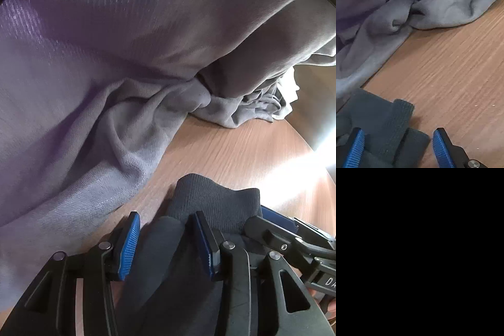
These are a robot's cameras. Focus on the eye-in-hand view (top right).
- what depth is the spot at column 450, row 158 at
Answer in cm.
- 8.3 centimetres
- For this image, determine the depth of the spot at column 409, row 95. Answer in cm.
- 17.2 centimetres
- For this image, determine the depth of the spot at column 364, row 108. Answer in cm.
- 15.0 centimetres
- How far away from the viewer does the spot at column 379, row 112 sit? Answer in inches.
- 5.6 inches
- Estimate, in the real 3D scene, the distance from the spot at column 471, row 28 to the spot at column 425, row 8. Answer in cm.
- 5.9 centimetres
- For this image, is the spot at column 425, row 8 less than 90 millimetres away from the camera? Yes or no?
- no
